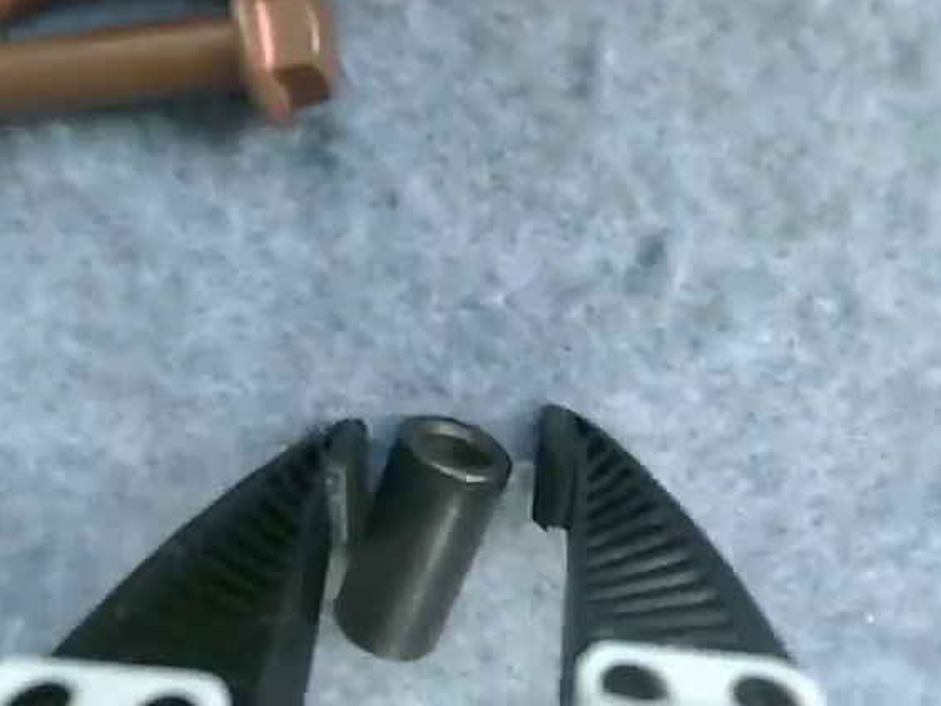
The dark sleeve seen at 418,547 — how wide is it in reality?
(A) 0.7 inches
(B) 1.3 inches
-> A
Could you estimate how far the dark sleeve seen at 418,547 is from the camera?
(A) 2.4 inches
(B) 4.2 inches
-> B
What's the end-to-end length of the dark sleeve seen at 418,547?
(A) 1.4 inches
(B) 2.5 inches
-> A
